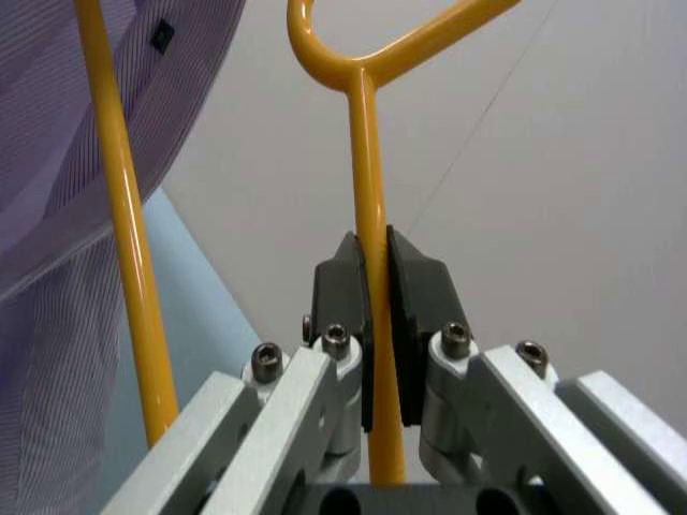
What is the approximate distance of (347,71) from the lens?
0.468 feet

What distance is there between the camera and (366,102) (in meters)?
0.140

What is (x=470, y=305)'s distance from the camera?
0.562 metres

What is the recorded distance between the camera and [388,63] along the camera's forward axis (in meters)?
0.141

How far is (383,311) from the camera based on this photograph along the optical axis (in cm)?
12.0

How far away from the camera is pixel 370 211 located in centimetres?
13.0

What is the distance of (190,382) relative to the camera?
0.592 meters
